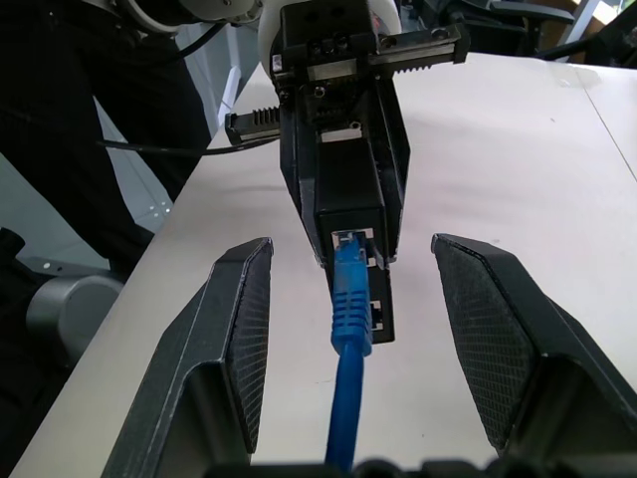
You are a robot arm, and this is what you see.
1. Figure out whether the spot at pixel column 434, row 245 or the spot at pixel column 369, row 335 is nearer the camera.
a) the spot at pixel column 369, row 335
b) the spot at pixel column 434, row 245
a
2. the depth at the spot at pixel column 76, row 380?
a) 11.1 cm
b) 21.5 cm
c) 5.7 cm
b
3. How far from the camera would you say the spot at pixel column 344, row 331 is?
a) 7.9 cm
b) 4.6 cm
a
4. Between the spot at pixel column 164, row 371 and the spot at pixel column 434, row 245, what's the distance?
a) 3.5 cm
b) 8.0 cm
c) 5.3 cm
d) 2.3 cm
b
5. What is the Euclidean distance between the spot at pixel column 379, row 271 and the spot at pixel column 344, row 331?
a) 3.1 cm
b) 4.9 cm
b
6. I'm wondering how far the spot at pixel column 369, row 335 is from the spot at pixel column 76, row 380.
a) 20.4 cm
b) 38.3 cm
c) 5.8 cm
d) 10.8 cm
a
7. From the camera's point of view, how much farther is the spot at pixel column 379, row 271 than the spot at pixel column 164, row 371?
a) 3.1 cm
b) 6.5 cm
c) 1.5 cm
b
